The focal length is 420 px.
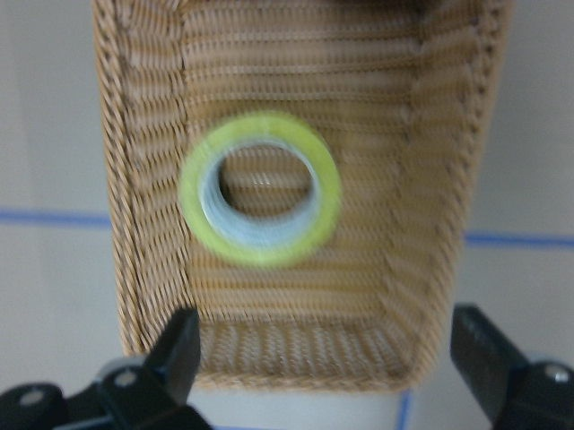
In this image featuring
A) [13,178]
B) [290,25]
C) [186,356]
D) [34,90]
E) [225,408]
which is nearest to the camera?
[186,356]

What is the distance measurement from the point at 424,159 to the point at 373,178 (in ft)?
0.131

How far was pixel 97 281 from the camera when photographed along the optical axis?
0.366m

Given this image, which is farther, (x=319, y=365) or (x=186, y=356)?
(x=319, y=365)

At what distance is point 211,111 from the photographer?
31.0 centimetres

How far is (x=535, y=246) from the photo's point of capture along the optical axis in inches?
13.48

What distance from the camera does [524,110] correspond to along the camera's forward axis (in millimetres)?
311

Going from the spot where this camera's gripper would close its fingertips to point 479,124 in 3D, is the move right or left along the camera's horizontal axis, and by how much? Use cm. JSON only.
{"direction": "right", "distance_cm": 10.3}

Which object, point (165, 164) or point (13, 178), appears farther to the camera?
point (13, 178)

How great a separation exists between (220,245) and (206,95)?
0.112 meters

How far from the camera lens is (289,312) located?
36.2cm

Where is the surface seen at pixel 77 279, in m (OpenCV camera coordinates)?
(-0.186, 0.056, 0.359)

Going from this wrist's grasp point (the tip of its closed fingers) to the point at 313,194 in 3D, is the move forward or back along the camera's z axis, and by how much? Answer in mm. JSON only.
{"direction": "forward", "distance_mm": 162}

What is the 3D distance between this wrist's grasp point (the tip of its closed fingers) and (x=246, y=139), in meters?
0.174

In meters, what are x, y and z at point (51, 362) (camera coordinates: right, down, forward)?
(-0.230, 0.141, 0.396)

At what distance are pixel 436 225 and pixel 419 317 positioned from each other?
7.6cm

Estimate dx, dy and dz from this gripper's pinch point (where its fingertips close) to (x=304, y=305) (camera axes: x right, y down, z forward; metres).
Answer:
(-0.003, 0.040, 0.200)

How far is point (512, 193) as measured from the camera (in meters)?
0.330

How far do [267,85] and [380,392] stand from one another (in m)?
0.252

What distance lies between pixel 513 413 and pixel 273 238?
0.254m

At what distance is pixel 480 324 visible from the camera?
0.414ft

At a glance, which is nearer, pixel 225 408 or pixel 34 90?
pixel 34 90

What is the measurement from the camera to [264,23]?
11.43 inches

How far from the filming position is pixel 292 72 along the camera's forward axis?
11.68 inches

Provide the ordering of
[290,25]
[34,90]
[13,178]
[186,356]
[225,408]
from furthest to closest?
[225,408] → [13,178] → [34,90] → [290,25] → [186,356]

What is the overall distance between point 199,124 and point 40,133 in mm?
128

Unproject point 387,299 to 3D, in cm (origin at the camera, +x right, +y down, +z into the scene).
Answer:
(7.7, 7.2, 35.0)
